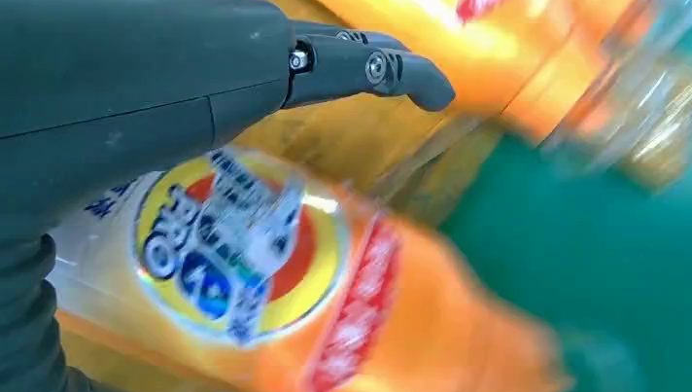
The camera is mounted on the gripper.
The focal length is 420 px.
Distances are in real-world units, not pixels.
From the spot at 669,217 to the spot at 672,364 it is 8 cm.
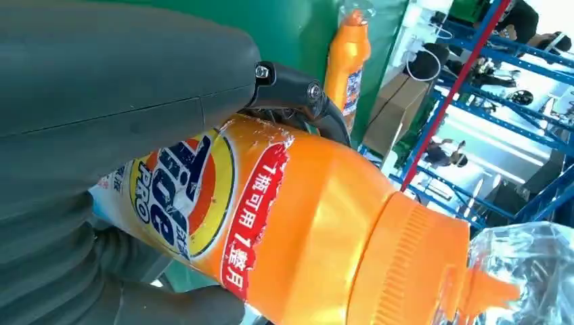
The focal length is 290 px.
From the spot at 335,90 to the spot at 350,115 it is 9 cm.
